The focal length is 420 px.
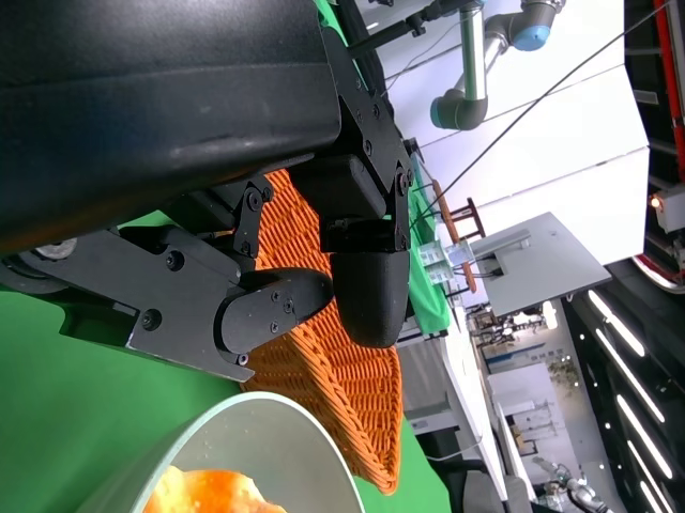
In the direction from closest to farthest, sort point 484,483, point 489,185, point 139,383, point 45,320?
1. point 45,320
2. point 139,383
3. point 484,483
4. point 489,185

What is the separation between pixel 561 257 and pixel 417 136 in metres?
0.881

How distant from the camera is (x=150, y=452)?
0.180 meters

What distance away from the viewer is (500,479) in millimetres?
1377

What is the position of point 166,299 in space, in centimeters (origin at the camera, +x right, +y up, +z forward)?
(-3.8, -0.9, 8.6)

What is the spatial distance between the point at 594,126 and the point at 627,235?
0.648 metres

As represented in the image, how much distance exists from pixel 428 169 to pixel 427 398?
1194 mm

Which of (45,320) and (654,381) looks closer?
(45,320)

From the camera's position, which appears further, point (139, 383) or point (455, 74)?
point (455, 74)

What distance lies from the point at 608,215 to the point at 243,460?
2.320 m

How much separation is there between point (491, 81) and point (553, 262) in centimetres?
88.1

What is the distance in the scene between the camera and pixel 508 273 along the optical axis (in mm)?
1456

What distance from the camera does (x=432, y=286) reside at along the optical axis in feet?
3.421

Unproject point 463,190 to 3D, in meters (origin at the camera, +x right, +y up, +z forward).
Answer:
(0.566, 0.333, 2.081)

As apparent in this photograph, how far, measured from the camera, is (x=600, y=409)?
16.428 ft

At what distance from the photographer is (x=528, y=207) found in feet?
6.925

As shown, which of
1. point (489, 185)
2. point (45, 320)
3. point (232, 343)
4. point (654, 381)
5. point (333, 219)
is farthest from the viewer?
point (654, 381)

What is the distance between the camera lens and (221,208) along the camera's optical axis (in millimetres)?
126

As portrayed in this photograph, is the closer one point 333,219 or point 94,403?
point 333,219

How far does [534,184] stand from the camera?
6.697 ft

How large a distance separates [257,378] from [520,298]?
3.845ft

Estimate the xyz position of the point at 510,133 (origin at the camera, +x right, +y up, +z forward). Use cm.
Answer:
(73.4, 57.2, 191.6)

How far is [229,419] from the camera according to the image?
236 millimetres
